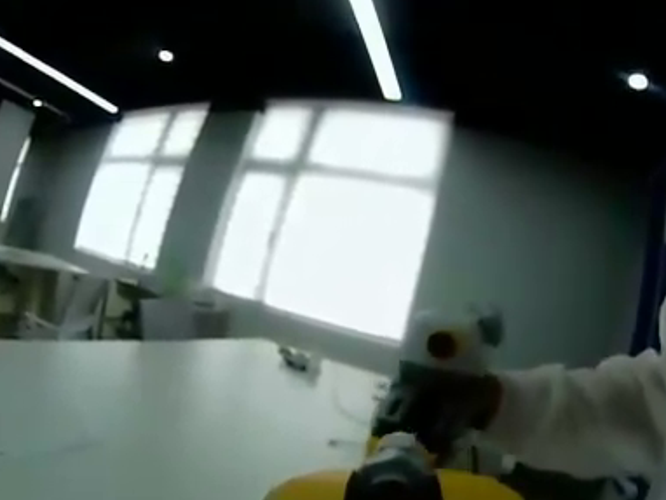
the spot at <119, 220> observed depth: 3.38 meters.
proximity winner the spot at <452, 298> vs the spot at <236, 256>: The spot at <452, 298>.
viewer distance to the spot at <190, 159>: 3.20 meters.
